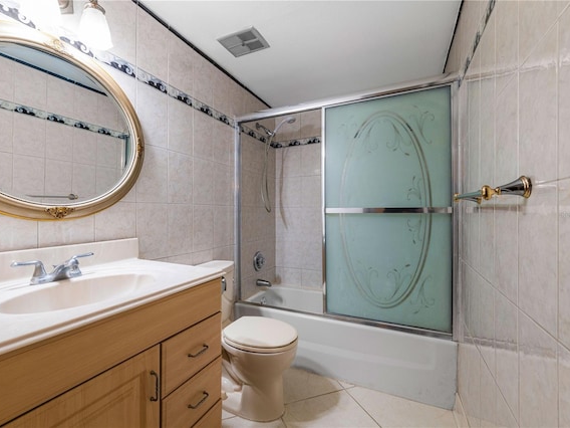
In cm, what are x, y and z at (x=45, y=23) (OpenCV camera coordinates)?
(-93, -74, 100)

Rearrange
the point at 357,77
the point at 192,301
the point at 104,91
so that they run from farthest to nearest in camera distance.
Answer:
the point at 357,77, the point at 104,91, the point at 192,301

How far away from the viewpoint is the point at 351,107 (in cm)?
174

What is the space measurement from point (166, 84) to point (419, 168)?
156 centimetres

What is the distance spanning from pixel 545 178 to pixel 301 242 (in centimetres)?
225

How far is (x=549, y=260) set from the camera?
1.82 ft

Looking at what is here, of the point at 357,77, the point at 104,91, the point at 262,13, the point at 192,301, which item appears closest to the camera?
the point at 192,301

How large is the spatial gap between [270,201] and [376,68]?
147 centimetres

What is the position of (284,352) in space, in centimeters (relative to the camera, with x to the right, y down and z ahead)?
(-1, 69, 134)

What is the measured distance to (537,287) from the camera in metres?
0.60

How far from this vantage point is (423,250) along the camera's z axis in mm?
1584

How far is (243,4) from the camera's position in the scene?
1431 mm

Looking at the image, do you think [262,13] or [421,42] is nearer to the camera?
[262,13]

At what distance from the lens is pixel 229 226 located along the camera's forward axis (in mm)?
2125

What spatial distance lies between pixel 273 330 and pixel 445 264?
1.03 metres

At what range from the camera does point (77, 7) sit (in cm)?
111

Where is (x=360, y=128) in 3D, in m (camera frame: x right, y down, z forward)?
(0.48, -0.54, 1.72)

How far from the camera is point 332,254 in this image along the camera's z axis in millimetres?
1810

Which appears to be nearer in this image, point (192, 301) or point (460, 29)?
point (192, 301)

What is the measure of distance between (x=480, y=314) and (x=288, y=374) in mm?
1237

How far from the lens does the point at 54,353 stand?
0.56 meters

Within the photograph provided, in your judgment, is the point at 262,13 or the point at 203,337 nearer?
the point at 203,337

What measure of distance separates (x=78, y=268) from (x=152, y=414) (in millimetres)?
586
